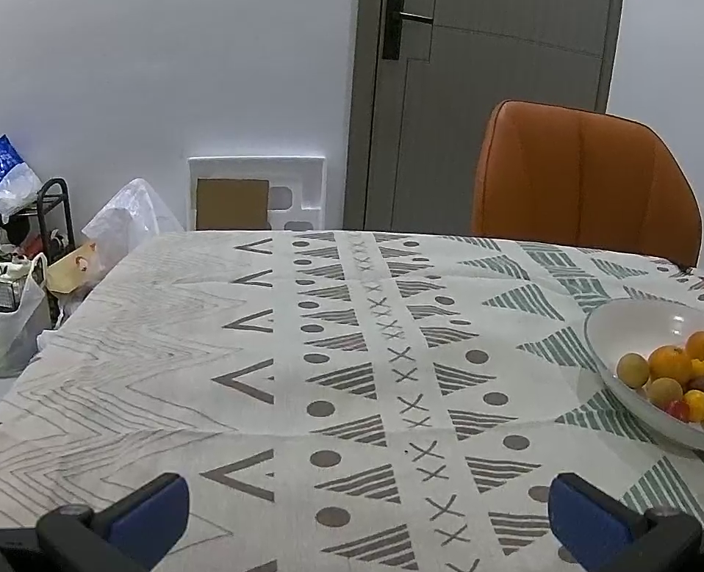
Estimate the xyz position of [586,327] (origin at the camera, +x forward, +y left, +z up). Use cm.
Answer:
(40.4, -18.4, -2.9)

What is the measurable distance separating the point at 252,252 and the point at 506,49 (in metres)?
1.453

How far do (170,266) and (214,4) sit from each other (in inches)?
53.96

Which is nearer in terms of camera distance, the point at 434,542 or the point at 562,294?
the point at 434,542

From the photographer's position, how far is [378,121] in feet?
5.776

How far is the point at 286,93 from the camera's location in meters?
1.706

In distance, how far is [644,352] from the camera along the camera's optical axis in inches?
16.94

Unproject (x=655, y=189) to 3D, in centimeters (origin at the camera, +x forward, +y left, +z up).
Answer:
(89.9, -56.1, 19.5)

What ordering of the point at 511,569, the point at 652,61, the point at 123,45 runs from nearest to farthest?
the point at 511,569 → the point at 652,61 → the point at 123,45

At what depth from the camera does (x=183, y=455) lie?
0.308 m

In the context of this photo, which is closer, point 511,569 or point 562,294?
point 511,569

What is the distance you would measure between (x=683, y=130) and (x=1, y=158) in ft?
7.111

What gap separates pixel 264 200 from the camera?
1.798 metres

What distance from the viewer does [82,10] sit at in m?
1.515

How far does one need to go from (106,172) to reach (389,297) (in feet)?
5.264

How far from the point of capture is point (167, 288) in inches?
19.96

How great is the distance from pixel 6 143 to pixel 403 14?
1.436 meters

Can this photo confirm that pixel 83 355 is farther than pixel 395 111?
No

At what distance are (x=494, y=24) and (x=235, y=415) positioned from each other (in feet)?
5.536

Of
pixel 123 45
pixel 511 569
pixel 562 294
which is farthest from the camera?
pixel 123 45

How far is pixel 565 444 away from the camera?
335 mm

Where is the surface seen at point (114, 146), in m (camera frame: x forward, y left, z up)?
(1.731, 0.819, 0.499)

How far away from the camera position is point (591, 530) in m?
0.102
